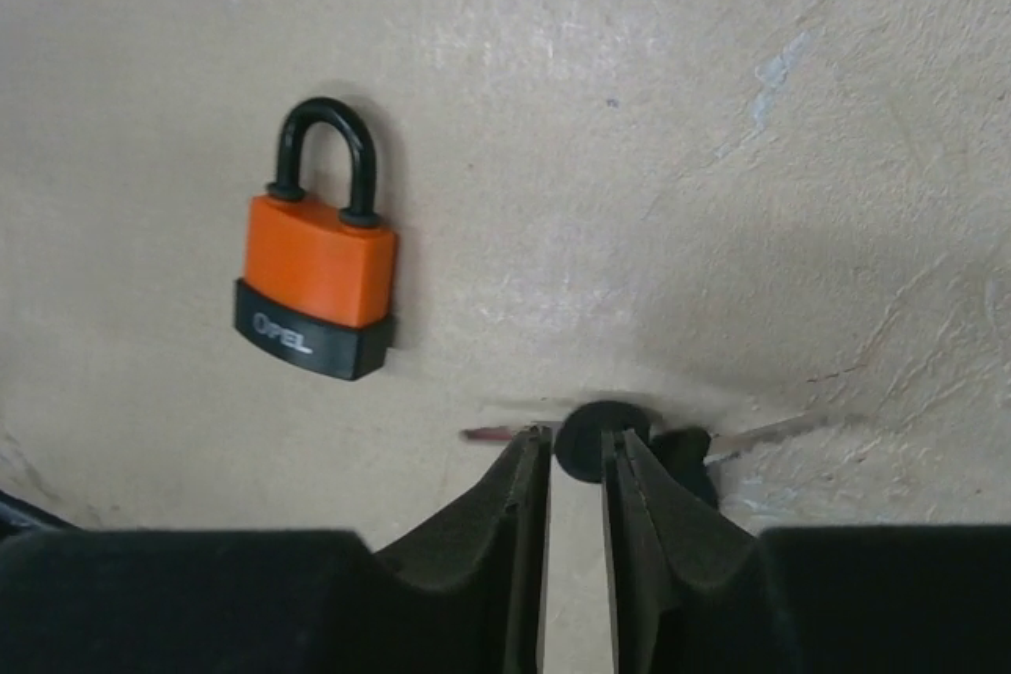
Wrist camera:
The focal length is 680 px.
Q1. How long is the padlock physically? Report lengths in cm. Number only.
A1. 7

Q2. Looking at this photo, what's the depth of the padlock? Report lengths in cm. Number only.
A2. 19

Q3. Grasp planning: width of the padlock? Report lengths in cm. Number only.
A3. 4

